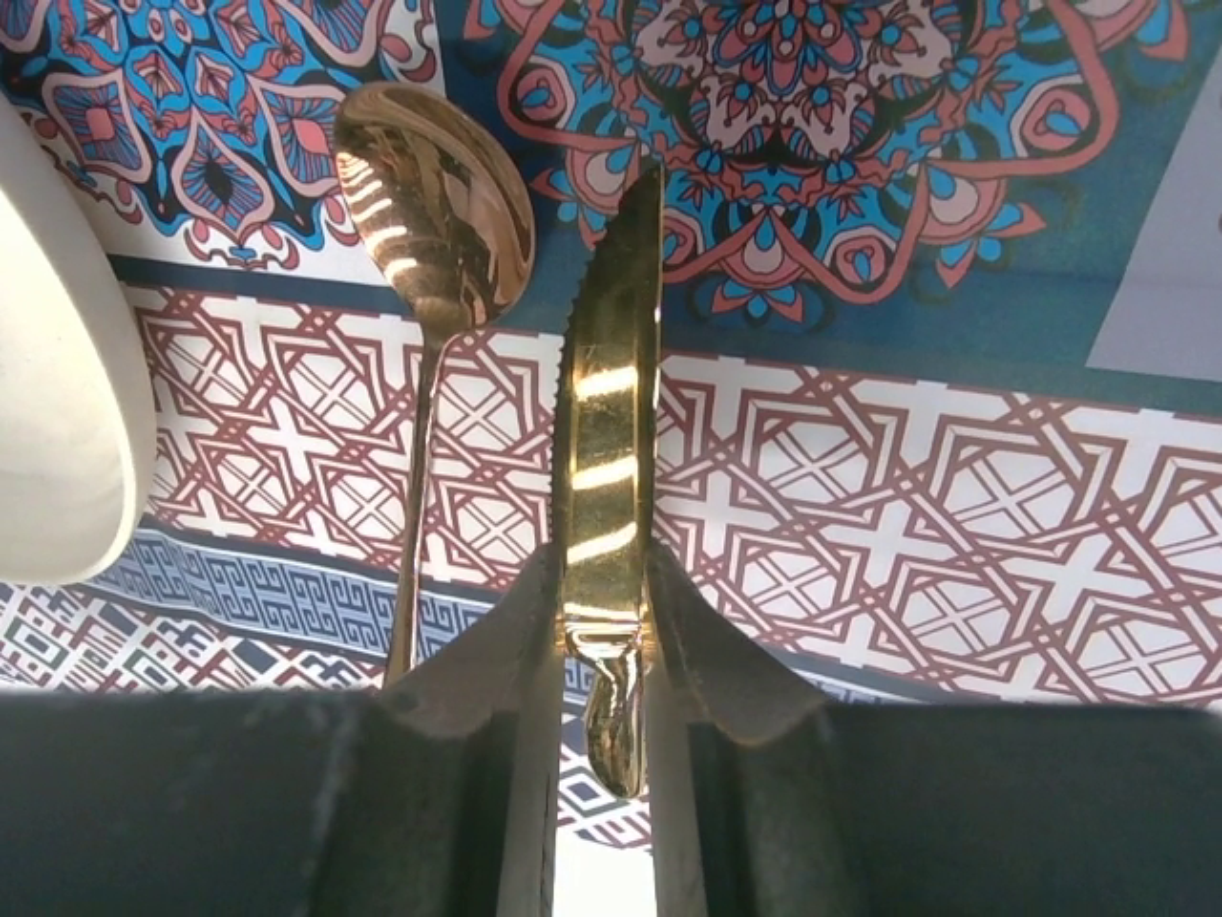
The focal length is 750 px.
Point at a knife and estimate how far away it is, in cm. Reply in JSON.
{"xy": [608, 358], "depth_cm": 11.8}
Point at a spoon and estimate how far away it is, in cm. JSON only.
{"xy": [434, 191], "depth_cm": 12.5}
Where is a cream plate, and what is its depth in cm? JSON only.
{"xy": [79, 430], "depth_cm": 21.3}
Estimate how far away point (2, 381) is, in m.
0.211
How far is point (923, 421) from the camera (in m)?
0.145
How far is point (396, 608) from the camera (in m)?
0.227
